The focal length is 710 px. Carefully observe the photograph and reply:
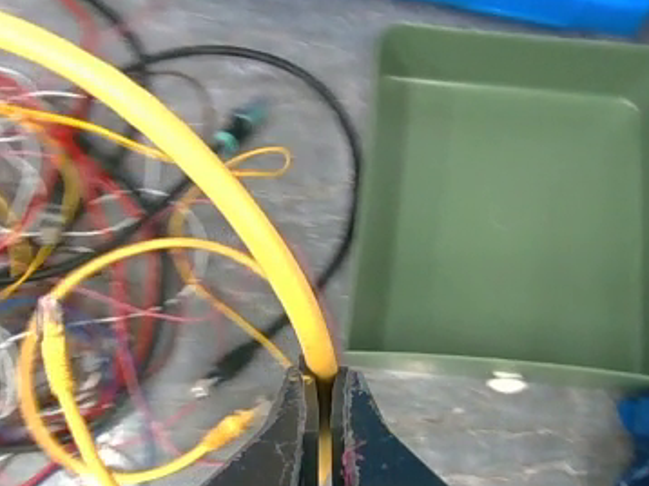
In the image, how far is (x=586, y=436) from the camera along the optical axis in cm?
41.3

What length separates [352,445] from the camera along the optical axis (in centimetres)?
9.8

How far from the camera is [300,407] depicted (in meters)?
0.12

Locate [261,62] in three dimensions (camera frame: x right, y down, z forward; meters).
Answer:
(-0.042, -0.119, 0.480)

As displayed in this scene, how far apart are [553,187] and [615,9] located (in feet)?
0.37

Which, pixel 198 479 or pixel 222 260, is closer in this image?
pixel 198 479

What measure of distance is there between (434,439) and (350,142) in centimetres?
19.4

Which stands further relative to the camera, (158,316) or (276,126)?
(276,126)

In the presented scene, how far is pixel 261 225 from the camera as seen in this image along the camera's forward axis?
0.13 m

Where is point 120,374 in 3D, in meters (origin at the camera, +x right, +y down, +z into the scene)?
(-0.121, 0.078, 0.418)

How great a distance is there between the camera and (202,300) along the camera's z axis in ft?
1.43

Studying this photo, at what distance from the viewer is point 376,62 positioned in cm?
41.8

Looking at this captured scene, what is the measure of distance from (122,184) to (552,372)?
0.28 m

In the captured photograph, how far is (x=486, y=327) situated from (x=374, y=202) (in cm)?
10.4

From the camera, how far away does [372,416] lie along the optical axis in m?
0.11

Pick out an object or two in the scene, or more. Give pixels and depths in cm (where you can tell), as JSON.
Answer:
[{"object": "thick yellow cable", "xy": [138, 107]}, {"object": "shallow rectangular green tray", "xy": [524, 214], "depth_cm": 44.8}]

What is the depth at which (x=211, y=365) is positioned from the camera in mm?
425

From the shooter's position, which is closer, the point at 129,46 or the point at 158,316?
the point at 158,316
